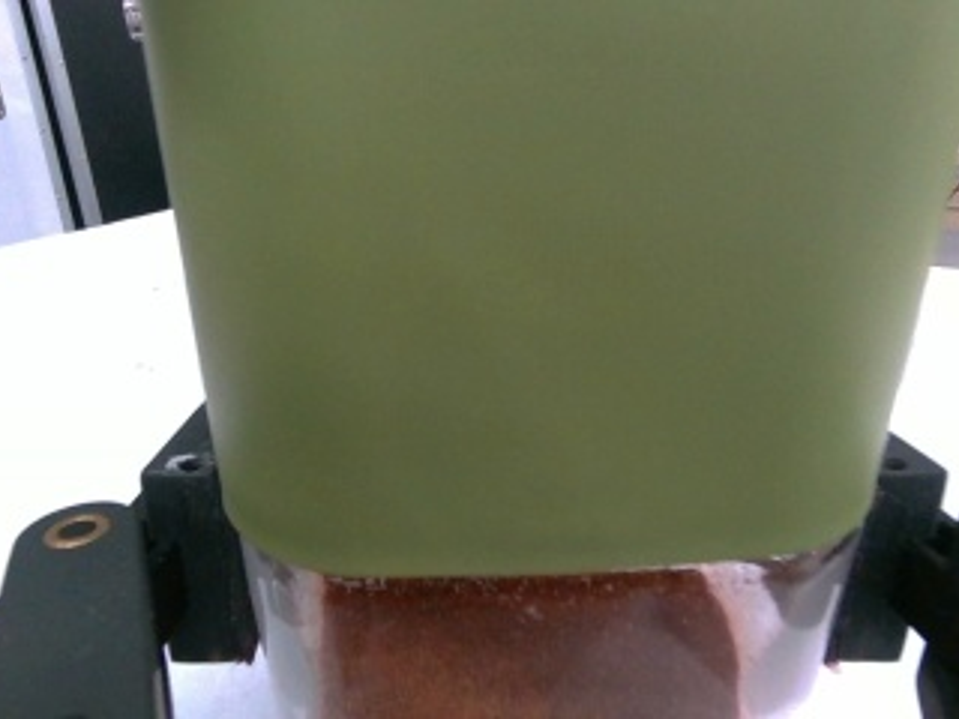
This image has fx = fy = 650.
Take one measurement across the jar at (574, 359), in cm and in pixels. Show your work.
True span ≈ 4.6 cm
Opposite edges: (202, 359), (903, 359)
Apparent span = 903 - 202 = 701 px
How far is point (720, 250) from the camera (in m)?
0.04
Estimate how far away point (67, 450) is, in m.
0.21
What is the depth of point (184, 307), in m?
0.34
